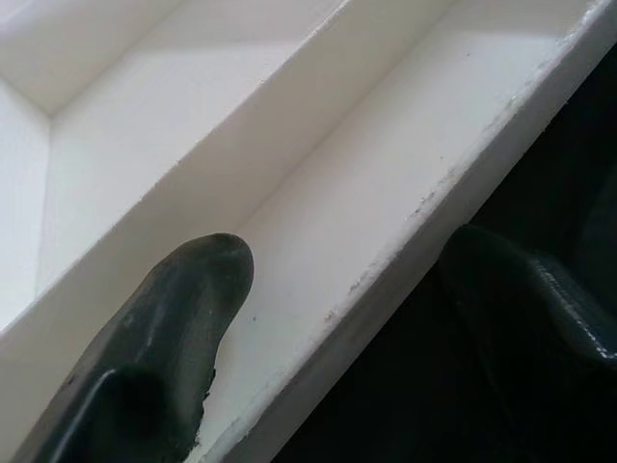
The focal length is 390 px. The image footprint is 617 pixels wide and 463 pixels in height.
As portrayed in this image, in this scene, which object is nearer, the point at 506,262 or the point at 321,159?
the point at 506,262

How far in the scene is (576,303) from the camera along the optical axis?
0.062m

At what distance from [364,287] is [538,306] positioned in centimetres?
3.1

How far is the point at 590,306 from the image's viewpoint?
6.1 centimetres

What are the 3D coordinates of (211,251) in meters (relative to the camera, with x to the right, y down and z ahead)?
(-0.021, 0.004, 0.080)

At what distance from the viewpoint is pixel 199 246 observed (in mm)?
76

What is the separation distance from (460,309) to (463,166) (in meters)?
0.031

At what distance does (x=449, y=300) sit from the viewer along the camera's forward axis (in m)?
0.087

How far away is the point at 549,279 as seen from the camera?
0.225 ft

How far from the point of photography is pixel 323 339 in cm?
7.2

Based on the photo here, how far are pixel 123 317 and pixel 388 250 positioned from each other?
0.166 ft

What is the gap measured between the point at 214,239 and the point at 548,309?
6.6cm

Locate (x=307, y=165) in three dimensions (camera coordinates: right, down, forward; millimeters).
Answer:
(-3, -22, 131)

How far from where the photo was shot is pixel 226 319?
81 millimetres

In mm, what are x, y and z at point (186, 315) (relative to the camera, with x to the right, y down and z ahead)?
(-22, 14, 66)

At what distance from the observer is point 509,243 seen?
0.260 feet

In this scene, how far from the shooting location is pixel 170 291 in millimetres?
64
